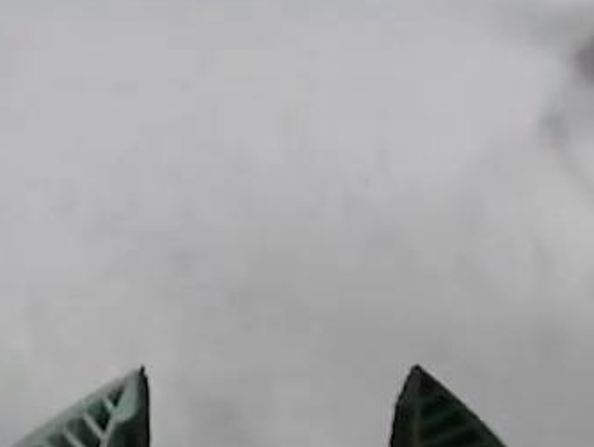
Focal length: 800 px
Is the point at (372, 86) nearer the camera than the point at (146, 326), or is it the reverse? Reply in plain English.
The point at (146, 326) is closest.
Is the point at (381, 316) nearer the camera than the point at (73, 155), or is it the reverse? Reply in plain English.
The point at (381, 316) is closest.
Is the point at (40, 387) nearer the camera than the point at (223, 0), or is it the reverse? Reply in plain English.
The point at (40, 387) is closest.
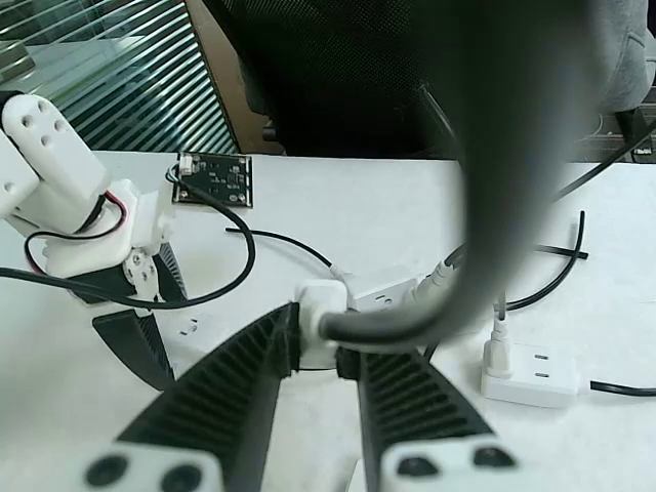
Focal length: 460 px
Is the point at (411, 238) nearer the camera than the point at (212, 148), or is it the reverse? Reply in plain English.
The point at (411, 238) is closest.
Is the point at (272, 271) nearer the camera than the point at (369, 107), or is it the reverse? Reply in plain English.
The point at (272, 271) is closest.
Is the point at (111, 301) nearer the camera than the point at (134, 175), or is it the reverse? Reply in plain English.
The point at (111, 301) is closest.
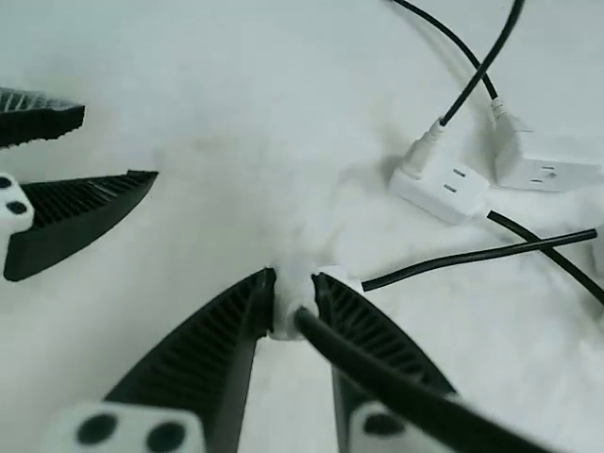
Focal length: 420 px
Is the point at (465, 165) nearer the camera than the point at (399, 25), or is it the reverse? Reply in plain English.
The point at (465, 165) is closest.
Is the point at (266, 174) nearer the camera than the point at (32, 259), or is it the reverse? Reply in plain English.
The point at (32, 259) is closest.
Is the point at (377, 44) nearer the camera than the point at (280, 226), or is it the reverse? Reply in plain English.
The point at (280, 226) is closest.
